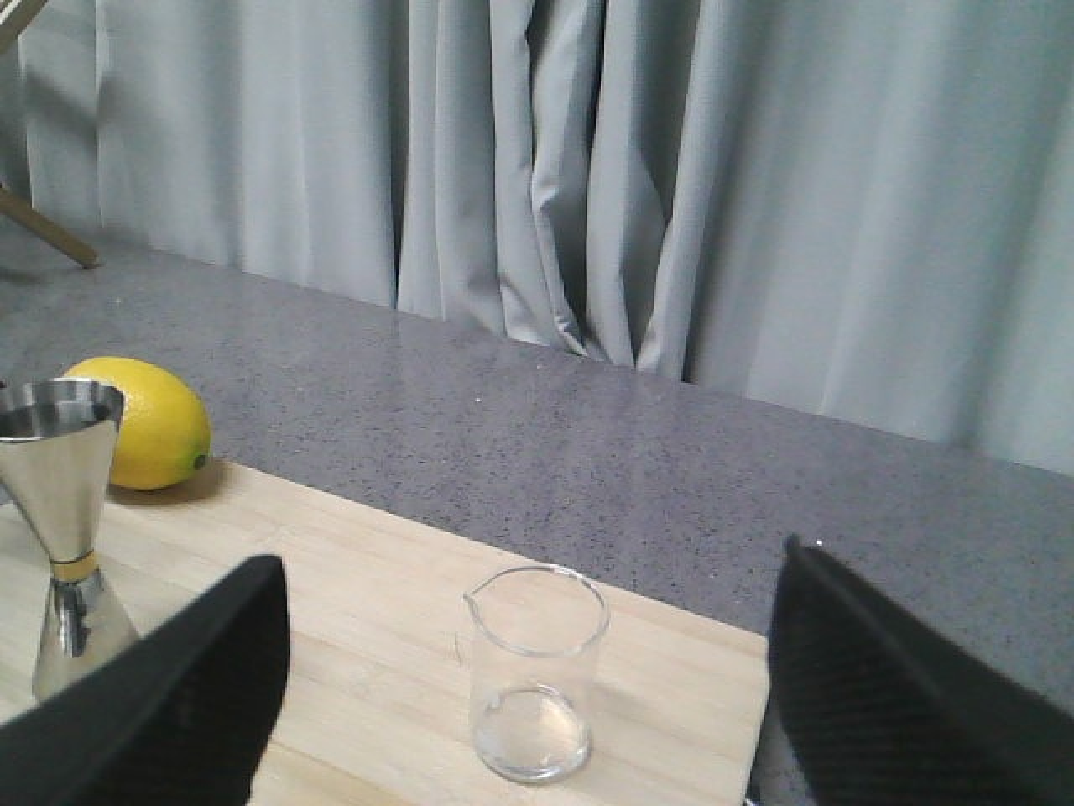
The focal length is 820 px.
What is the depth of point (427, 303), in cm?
76.8
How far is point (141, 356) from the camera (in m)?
0.63
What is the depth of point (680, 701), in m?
0.33
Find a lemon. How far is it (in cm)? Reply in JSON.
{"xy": [165, 432], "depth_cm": 40.8}
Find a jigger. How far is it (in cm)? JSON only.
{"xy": [61, 420], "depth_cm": 29.4}
